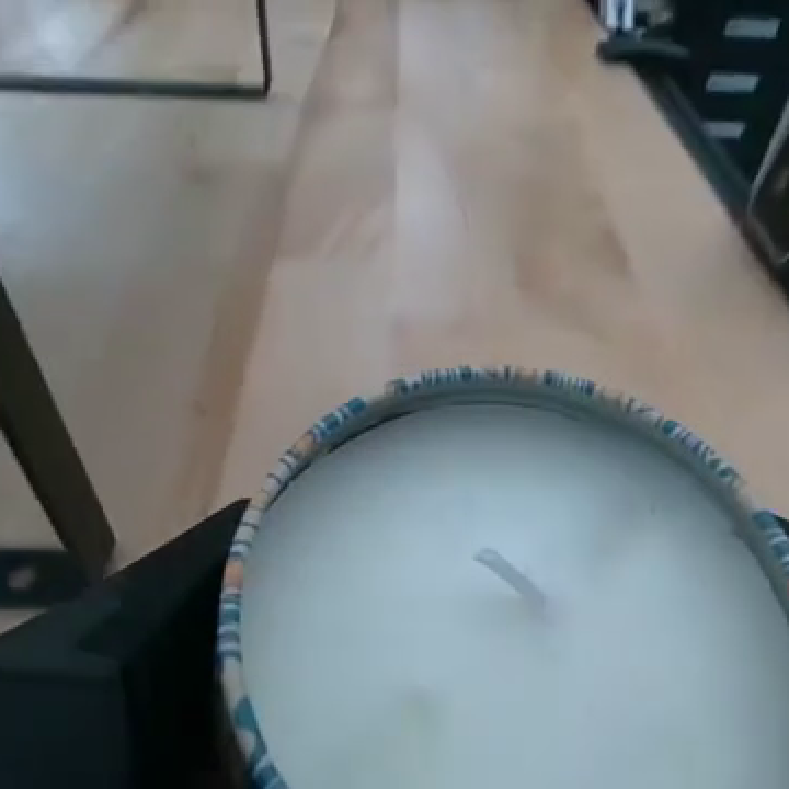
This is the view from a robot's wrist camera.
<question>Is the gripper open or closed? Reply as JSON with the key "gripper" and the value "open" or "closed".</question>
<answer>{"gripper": "open"}</answer>
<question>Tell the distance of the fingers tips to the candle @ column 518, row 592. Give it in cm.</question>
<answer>3.1</answer>
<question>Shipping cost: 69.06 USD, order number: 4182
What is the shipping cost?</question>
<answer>69.06 USD</answer>
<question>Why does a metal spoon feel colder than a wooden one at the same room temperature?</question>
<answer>Metal conducts heat away from your hand faster than wood does.</answer>
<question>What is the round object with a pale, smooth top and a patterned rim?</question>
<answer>It is a candle in a patterned container.</answer>
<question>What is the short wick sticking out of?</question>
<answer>The wick is sticking out of the white wax of the candle.</answer>
